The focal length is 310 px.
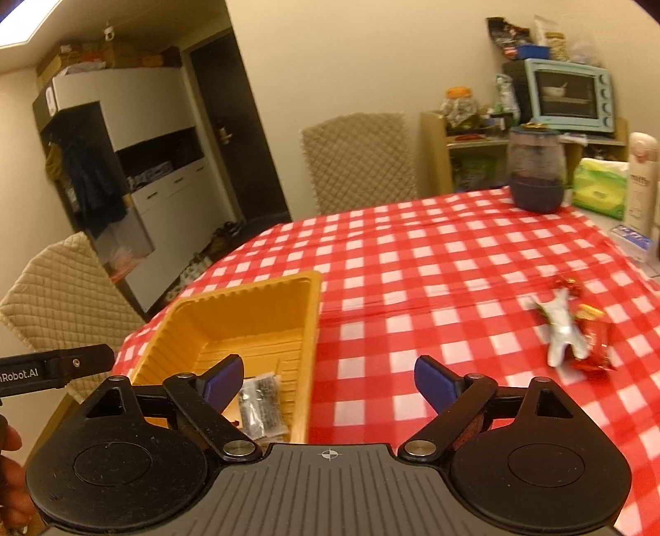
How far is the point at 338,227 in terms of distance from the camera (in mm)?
640

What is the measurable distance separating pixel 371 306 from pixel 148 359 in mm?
280

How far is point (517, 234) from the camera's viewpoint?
0.441m

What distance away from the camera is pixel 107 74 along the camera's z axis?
1.468m

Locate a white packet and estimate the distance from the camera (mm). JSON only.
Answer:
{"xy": [563, 330], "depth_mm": 238}

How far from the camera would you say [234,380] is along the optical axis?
11.6 centimetres

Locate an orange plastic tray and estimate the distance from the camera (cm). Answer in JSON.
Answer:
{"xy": [243, 305], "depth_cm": 38.2}

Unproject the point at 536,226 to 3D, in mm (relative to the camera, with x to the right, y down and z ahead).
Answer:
(363, -102, 446)

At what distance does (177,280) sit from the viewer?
7.666ft

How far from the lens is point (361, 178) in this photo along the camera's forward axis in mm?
1190

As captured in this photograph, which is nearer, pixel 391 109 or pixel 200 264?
pixel 391 109

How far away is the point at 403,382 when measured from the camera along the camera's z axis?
0.280 meters

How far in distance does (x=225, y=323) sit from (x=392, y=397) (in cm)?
23.9

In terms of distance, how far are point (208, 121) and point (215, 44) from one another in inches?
34.68

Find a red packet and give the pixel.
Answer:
(594, 342)

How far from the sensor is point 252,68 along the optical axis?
3.846 ft

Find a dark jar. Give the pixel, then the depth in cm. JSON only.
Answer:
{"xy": [536, 173], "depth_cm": 44.7}

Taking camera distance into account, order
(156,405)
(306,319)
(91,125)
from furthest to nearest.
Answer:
(91,125), (306,319), (156,405)

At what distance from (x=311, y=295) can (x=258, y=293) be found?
83 millimetres

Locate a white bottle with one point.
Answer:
[641, 182]

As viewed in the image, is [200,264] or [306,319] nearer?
[306,319]

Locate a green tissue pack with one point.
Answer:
(598, 186)

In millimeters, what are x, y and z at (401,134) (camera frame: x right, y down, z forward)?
(284, -592, 1088)
